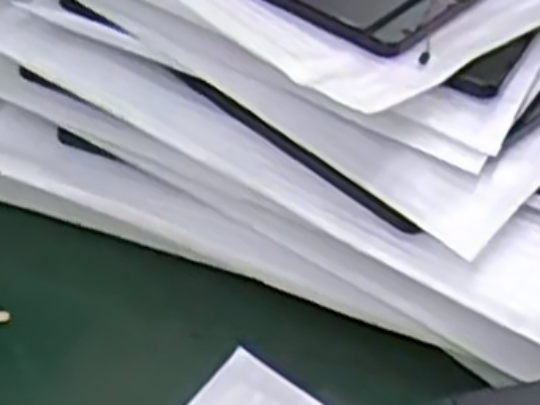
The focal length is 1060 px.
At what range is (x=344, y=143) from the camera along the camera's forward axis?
386 millimetres

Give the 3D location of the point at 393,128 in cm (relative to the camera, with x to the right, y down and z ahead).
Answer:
(4.5, -2.7, 38.9)

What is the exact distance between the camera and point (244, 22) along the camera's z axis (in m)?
0.39

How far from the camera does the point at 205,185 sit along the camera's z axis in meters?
0.42

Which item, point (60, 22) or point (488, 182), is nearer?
point (488, 182)

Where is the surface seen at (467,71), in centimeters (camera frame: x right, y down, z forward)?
(7.2, -4.8, 39.2)

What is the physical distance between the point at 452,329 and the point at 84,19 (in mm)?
191

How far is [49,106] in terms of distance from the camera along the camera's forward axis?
436 mm

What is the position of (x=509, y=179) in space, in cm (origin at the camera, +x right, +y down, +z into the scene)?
(8.5, -0.8, 38.6)

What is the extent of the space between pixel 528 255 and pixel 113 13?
0.612 ft

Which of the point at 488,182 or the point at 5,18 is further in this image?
the point at 5,18

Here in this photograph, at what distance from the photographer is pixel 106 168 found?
16.98 inches

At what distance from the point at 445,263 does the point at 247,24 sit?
0.11m

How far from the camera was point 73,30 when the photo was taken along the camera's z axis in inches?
16.93

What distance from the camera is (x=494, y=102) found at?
1.297 feet

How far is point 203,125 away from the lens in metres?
0.41

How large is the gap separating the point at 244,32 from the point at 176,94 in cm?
4.4

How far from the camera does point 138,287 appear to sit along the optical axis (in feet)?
1.36

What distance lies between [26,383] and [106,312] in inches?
1.74

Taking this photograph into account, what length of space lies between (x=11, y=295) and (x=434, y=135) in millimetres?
171
